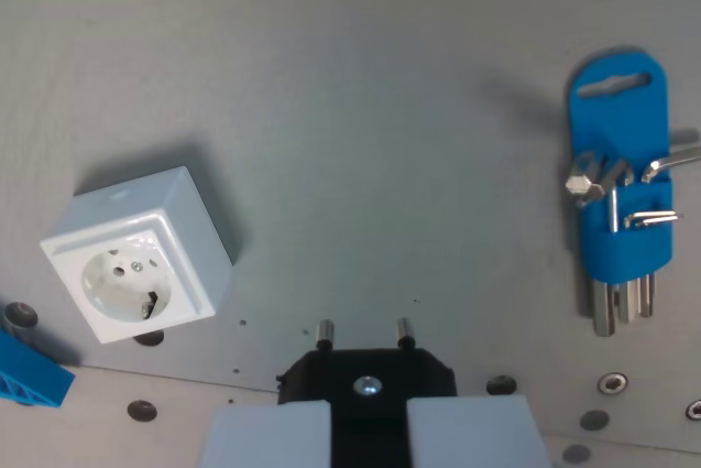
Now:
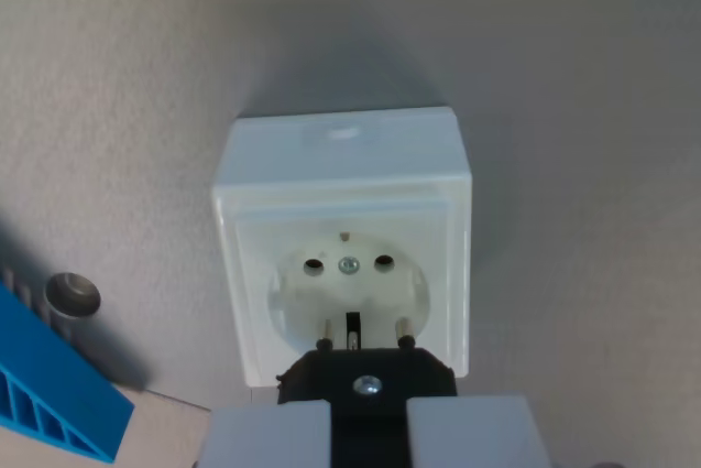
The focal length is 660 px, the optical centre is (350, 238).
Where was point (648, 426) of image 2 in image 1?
[397, 330]
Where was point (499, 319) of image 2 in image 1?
[271, 280]
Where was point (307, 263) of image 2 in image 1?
[115, 269]
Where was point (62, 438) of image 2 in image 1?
[26, 397]
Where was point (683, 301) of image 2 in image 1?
[374, 247]
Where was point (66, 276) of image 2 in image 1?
[18, 304]
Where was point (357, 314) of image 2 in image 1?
[153, 292]
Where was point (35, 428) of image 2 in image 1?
[9, 393]
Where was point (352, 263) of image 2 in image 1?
[138, 265]
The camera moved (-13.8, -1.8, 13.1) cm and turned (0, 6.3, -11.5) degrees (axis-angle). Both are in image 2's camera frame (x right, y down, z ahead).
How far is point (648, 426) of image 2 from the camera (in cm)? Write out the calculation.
In image 1: (397, 330)
Lens distortion: small
With the camera's turn undone = (397, 330) rotated by (0, -6.3, 11.5) degrees = (306, 330)
Disparity in x = 306 - 648 = -342 px
Pixels from centre = 306 - 350 = -44 px
Depth = (focal length * move right - pixels from centre * move ahead) / disparity = (660 * (-13.8) - (-44) * 13.1) / (-342) = (-9108 - (-576.4)) / (-342) = -8531.6 / (-342) = 24.9 cm
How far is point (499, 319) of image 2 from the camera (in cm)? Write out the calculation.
In image 1: (271, 280)
Lens distortion: small
With the camera's turn undone = (271, 280) rotated by (0, -6.3, 11.5) degrees = (190, 257)
Disparity in x = 190 - 499 = -309 px
Pixels from centre = 190 - 350 = -160 px
Depth = (focal length * move right - pixels from centre * move ahead) / disparity = (660 * (-13.8) - (-160) * 13.1) / (-309) = (-9108 - (-2096)) / (-309) = -7012 / (-309) = 22.7 cm
